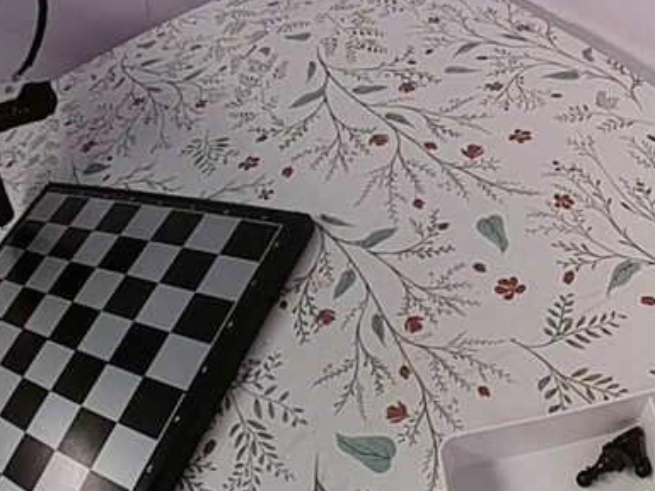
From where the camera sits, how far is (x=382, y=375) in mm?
308

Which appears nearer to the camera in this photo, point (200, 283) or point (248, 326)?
point (248, 326)

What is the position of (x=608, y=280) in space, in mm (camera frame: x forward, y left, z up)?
(312, -163, -18)

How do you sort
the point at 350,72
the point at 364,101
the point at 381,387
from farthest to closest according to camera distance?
the point at 350,72 > the point at 364,101 > the point at 381,387

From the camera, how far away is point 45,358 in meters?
0.353

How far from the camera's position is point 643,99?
0.413m

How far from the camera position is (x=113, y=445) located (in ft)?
0.974

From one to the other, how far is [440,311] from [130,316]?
0.195 m

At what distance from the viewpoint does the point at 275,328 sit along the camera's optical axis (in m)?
0.346

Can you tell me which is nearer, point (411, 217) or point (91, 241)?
point (411, 217)

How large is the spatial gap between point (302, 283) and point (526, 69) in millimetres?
278

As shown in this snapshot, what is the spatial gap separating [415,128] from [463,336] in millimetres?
194

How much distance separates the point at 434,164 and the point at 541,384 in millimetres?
186

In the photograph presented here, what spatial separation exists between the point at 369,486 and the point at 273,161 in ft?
0.893

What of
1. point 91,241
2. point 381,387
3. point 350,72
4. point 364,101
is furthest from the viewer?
point 350,72

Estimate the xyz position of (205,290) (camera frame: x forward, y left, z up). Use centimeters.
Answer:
(35.9, 7.6, -2.8)

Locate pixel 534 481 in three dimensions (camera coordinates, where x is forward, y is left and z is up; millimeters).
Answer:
(247, -98, -110)

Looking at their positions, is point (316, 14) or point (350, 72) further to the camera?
point (316, 14)

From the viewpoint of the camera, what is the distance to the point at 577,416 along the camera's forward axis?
0.778ft

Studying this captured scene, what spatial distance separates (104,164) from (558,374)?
0.436 metres

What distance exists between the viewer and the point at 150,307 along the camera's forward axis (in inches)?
14.18

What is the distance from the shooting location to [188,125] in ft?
1.732

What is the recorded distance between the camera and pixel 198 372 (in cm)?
31.7
